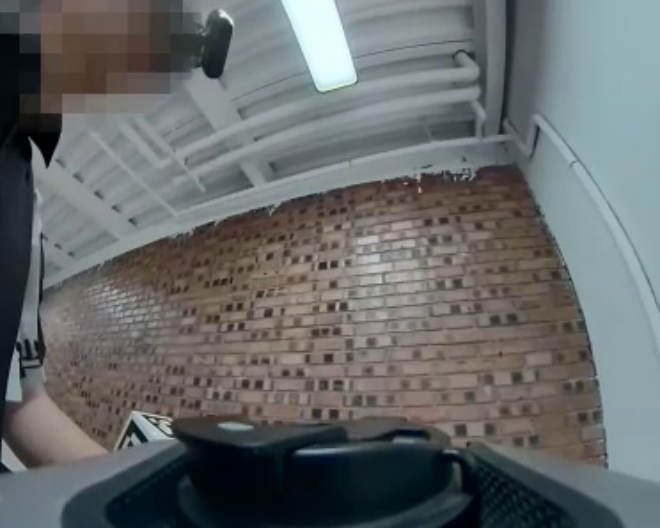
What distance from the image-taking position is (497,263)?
1086mm

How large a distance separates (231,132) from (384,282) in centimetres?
127.2

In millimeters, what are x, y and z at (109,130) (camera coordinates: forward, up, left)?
(1691, 1115, 1697)

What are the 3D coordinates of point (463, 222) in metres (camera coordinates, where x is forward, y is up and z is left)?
(1.258, 0.220, -0.657)

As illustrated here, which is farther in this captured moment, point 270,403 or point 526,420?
point 270,403

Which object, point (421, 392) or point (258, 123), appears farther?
point (258, 123)

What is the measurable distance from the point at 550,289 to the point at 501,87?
1.128 m

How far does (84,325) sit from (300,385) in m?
2.395

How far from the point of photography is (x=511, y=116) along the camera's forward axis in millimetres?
1298

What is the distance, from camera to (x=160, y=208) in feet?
8.207

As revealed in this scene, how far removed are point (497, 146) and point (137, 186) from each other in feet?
9.753

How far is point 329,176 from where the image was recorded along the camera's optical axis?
1.683m

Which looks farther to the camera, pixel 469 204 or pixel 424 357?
pixel 469 204

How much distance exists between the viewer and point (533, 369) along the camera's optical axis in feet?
2.641

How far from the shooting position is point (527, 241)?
3.590ft

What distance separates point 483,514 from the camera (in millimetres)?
70

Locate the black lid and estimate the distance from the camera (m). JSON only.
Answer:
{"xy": [329, 511], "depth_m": 0.066}

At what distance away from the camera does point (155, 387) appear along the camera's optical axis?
4.293 feet
